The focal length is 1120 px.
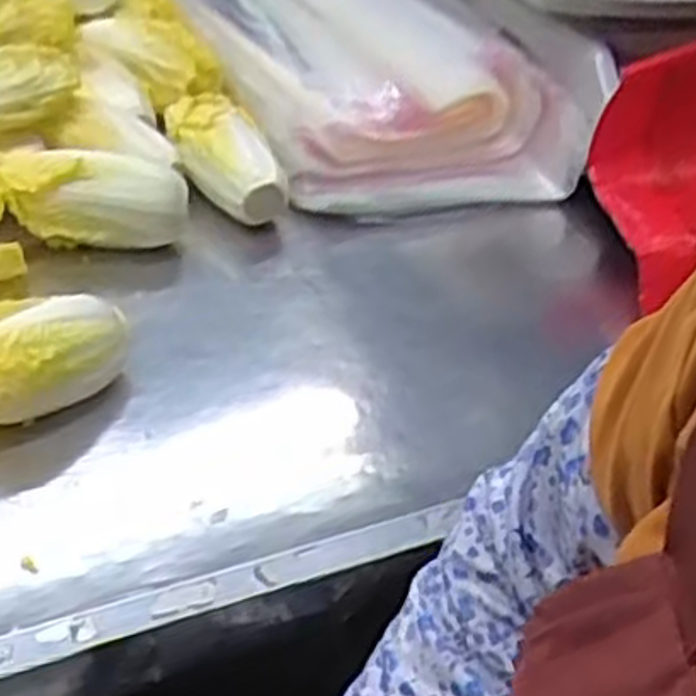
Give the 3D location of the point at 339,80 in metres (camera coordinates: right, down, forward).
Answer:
(-0.007, -0.188, 0.822)

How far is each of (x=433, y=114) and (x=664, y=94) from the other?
0.508ft

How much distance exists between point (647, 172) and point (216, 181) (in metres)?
0.281

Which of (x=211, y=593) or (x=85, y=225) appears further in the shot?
(x=85, y=225)

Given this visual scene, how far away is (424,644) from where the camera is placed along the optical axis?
442 millimetres

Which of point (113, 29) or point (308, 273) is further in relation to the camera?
point (113, 29)

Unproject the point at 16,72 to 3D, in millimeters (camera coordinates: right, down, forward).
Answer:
(-203, -168, 696)

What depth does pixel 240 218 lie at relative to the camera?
743 millimetres

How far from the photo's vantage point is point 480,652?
1.405ft

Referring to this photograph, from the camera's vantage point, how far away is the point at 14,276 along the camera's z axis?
66.6 centimetres

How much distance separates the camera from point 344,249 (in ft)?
2.434

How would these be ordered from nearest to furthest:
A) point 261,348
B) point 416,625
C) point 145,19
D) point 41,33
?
point 416,625, point 261,348, point 41,33, point 145,19

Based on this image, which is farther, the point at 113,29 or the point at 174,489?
the point at 113,29

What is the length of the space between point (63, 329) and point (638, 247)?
36.3cm

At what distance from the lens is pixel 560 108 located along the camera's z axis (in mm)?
814

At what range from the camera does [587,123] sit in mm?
818

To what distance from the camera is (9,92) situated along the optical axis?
694 millimetres

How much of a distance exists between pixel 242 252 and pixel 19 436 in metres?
0.213

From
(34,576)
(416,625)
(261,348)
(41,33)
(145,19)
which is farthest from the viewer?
(145,19)

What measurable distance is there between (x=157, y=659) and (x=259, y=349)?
0.762 feet

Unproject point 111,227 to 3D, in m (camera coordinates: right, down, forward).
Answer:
(-0.144, -0.073, 0.687)

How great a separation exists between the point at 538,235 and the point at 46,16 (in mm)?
375

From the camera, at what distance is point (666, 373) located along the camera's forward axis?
31.8 cm
